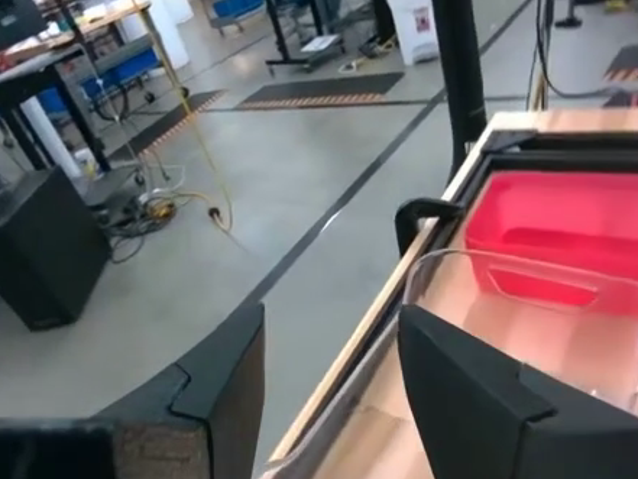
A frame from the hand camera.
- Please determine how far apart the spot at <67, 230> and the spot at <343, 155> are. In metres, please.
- 1.520 metres
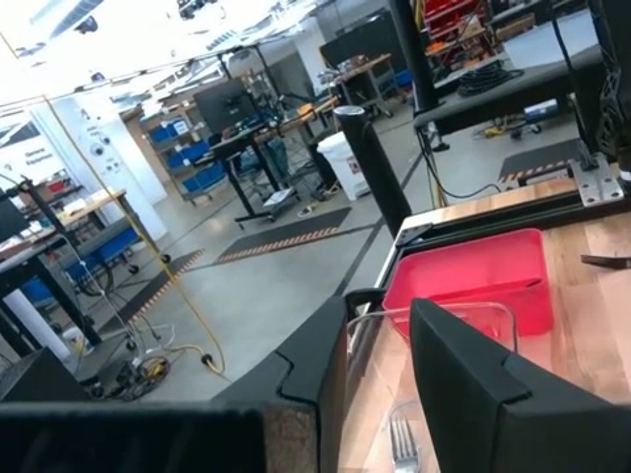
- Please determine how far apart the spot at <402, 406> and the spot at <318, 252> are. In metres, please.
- 2.777 metres
